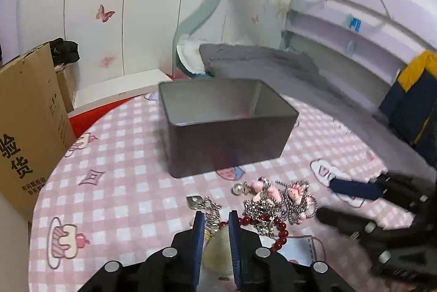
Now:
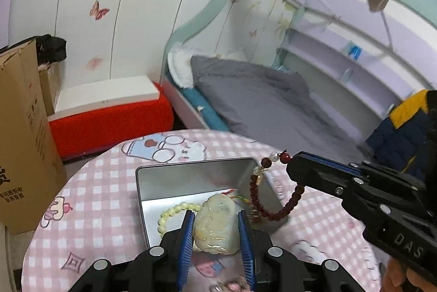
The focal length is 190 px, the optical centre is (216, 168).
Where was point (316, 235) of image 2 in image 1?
[335, 157]
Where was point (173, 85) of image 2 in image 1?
[186, 73]
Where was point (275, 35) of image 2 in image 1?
[277, 18]
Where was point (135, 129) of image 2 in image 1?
hidden
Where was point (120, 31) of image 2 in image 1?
[128, 30]
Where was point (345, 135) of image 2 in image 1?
[358, 104]
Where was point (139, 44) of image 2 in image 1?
[148, 40]
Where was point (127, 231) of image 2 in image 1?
[149, 146]
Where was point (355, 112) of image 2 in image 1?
[365, 83]
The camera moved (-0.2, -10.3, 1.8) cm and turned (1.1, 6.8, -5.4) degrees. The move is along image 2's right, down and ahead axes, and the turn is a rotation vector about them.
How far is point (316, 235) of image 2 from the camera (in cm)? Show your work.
Same point in image 1: (335, 157)
Lens distortion: too large to triangulate
Estimated depth ≈ 26.1 cm
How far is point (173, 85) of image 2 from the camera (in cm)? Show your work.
Same point in image 1: (186, 73)
Lens distortion: too large to triangulate
Estimated depth ≈ 110.4 cm
